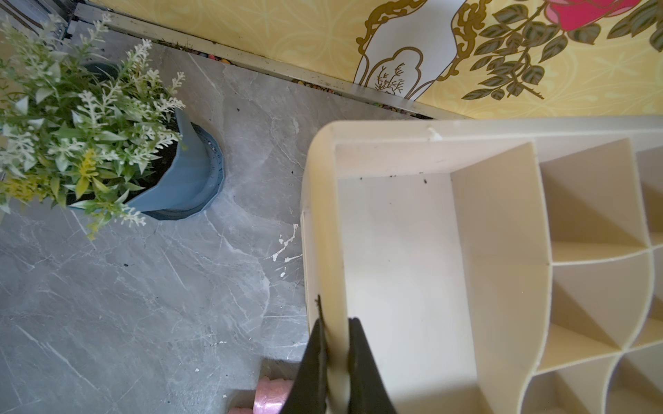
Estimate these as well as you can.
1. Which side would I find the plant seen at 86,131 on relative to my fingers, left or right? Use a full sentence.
The plant seen at 86,131 is positioned to the gripper's left.
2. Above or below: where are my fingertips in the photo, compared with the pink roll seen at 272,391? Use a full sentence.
The fingertips appear above the pink roll seen at 272,391 in the photo.
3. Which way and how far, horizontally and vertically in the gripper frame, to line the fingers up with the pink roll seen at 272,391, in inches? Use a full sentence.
To center the pink roll seen at 272,391 on the tool axis, the gripper moves 3.0 inches left and 9.8 inches down.
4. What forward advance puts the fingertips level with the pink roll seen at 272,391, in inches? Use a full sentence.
Along the gripper's pointing direction, the pink roll seen at 272,391 lies ahead of the fingertips by 3.9 inches.
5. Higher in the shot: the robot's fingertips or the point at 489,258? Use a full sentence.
In the shot, the point at 489,258 appears higher than the robot's fingertips.
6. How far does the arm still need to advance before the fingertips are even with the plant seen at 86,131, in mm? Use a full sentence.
Counting only the direction the gripper points, the plant seen at 86,131 is ahead of the jaw tips by 99 millimeters.
